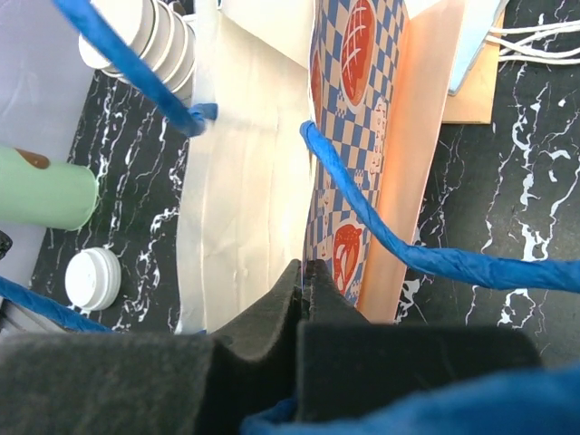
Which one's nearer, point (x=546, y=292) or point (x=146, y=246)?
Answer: point (x=546, y=292)
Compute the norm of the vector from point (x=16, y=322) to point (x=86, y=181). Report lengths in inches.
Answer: 11.4 inches
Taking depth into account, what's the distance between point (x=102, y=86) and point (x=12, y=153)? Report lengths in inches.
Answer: 7.3 inches
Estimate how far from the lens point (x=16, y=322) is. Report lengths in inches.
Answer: About 27.9 inches from the camera.
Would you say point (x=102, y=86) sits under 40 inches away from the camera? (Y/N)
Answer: Y.
